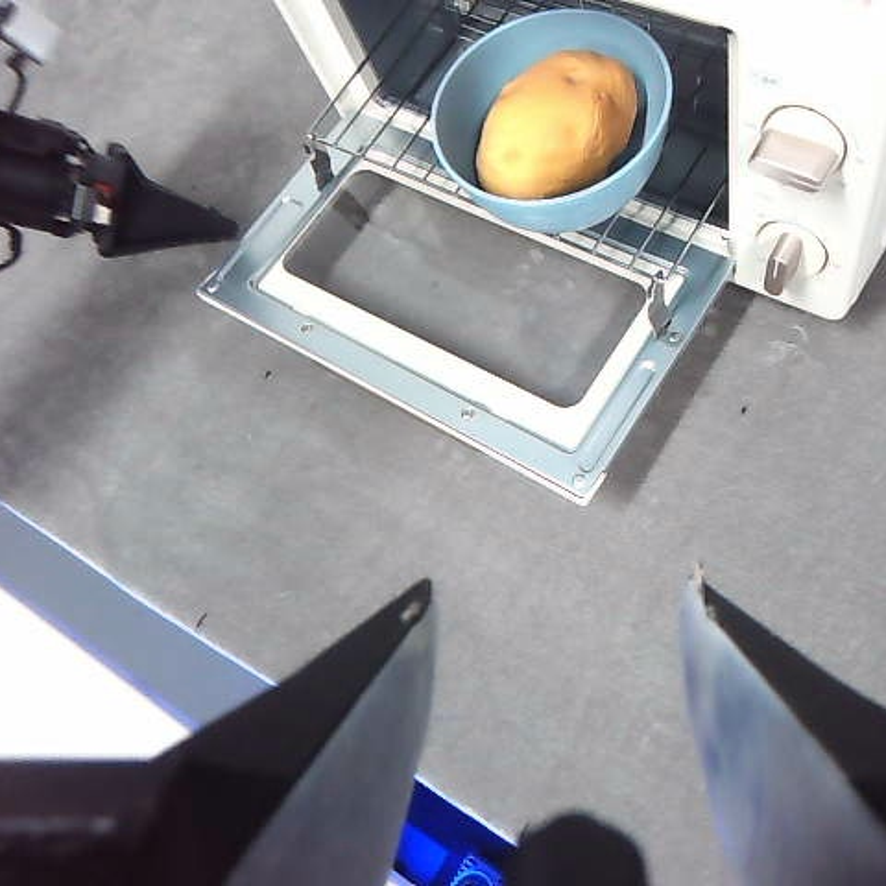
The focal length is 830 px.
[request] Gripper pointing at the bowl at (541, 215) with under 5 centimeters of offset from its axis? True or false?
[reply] true
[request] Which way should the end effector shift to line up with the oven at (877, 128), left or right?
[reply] right
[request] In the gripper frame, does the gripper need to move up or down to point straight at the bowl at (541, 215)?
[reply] up
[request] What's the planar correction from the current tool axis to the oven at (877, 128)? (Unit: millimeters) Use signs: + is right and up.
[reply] (124, 68)
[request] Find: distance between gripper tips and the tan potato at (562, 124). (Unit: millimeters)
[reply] 329
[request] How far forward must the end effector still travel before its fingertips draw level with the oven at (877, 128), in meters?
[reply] 0.232
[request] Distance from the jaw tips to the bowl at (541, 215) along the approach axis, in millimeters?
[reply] 302
